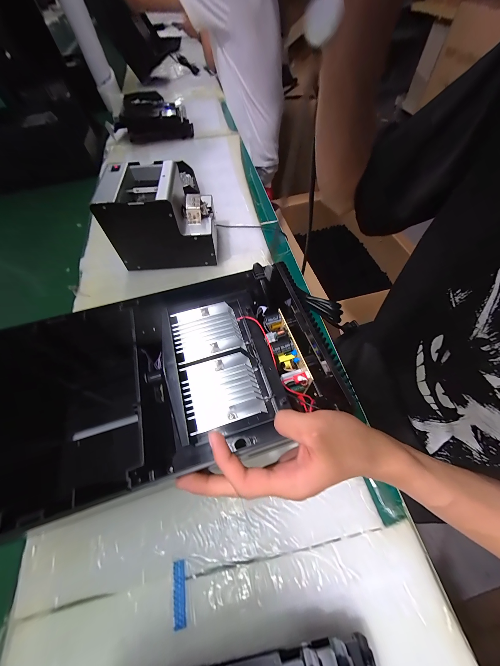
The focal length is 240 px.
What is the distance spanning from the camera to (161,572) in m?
0.25

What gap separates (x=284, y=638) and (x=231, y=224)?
0.63m

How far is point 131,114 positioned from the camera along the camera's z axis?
731 mm

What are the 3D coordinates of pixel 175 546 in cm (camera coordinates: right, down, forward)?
(-8.2, 23.4, 25.8)

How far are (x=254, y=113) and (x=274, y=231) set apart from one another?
0.76 metres

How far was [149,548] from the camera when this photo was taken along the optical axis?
25.8 cm

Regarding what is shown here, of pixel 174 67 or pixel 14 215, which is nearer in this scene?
pixel 14 215

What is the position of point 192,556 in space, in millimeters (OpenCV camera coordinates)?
(-62, 241, 255)

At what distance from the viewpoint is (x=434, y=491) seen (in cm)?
18.4

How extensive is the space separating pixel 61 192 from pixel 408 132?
37.01 inches

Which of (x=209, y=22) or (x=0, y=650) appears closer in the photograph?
(x=0, y=650)

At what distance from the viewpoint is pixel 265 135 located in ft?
3.42

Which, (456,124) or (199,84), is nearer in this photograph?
(456,124)

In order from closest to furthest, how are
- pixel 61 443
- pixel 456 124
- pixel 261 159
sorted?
pixel 456 124, pixel 61 443, pixel 261 159

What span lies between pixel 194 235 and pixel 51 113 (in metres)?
0.70

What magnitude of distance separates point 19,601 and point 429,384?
50.0cm

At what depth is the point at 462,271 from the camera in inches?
9.27

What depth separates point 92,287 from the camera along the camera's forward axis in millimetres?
444

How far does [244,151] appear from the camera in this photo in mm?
739

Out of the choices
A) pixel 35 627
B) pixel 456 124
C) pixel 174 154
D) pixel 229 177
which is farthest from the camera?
pixel 174 154

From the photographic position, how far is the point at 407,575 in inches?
9.63

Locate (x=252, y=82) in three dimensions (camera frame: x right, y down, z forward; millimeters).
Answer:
(11, -915, 860)

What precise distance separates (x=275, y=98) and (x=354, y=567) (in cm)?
143.7
